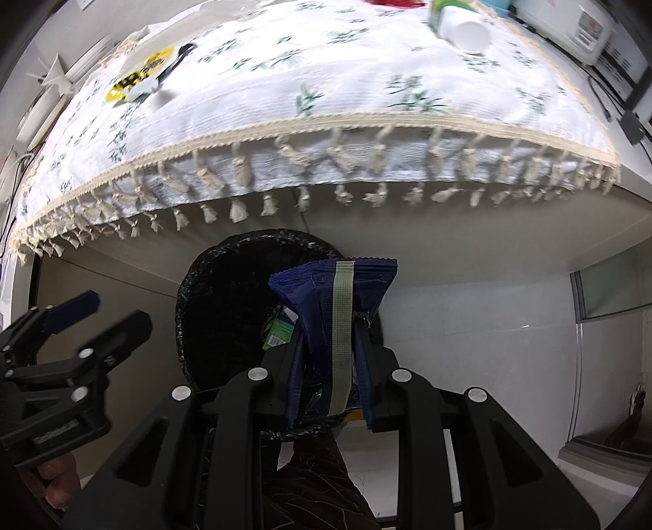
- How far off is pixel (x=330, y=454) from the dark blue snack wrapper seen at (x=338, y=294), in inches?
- Looks like 22.0 in.
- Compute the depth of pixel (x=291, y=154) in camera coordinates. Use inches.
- I'd estimate 5.6 in.
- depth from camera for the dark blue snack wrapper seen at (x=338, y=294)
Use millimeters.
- That's 113 mm.
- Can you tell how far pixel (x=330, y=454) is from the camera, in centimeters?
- It's about 46.9 cm away.
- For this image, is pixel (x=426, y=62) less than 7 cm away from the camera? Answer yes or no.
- No
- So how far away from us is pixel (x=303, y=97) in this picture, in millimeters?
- About 116 mm.
